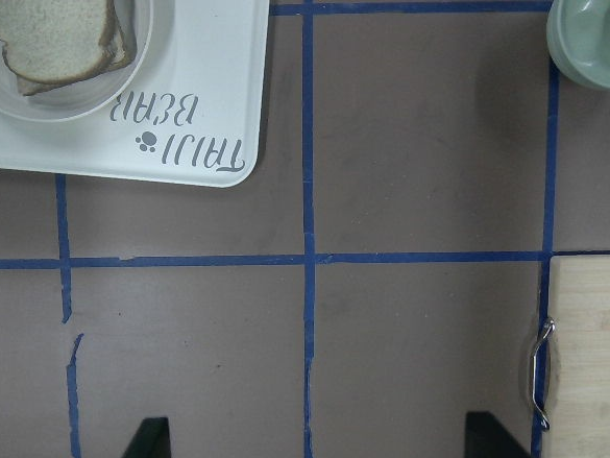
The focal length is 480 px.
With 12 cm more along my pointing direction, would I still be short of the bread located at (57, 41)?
Yep.

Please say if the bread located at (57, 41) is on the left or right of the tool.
The bread located at (57, 41)? left.

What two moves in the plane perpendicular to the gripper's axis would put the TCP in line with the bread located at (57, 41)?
It's 20.6 cm left and 21.1 cm up.

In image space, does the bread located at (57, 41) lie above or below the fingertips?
In the picture, the bread located at (57, 41) is above the fingertips.

